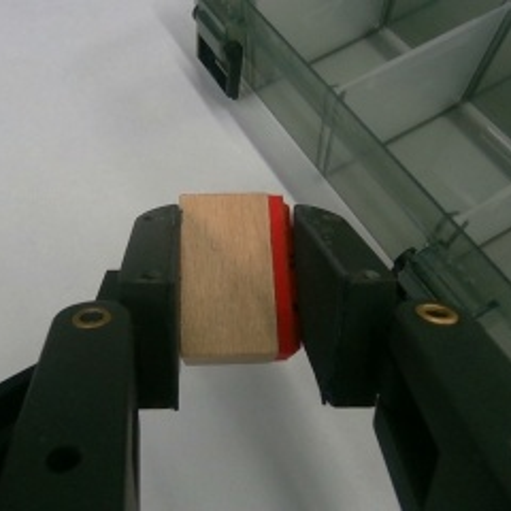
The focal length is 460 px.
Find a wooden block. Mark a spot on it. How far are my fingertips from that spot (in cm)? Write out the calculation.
Where the fingertips would meet: pixel (240, 282), depth ≈ 11.2 cm
Wooden block: pixel (237, 320), depth ≈ 9.1 cm
Forward = object depth - fingertip depth = 9.1 - 11.2 = -2.1 cm
Right of the fingertips ≈ -0.2 cm
Down from the fingertips ≈ 0.6 cm
Straight-line distance = sqrt(forward^2 + right^2 + down^2) = sqrt((-2.1)^2 + (-0.2)^2 + 0.6^2) = 2.2 cm
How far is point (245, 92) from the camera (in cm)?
18.4
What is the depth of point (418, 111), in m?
0.160
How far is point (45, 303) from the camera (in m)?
0.159
